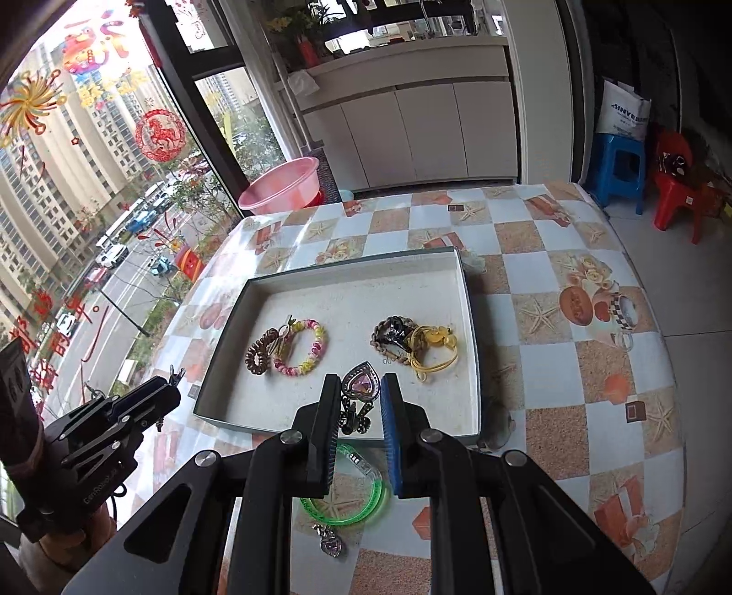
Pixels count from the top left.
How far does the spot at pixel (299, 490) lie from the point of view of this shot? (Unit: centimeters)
6 centimeters from the camera.
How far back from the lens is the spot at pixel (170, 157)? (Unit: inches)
It's 32 inches away.
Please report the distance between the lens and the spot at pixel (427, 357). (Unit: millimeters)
The depth is 263 millimeters.
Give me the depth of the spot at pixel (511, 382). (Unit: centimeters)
The depth is 22 centimeters.
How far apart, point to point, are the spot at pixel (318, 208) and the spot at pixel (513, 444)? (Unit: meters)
Looks like 0.52 meters.
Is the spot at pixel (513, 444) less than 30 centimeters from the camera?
Yes
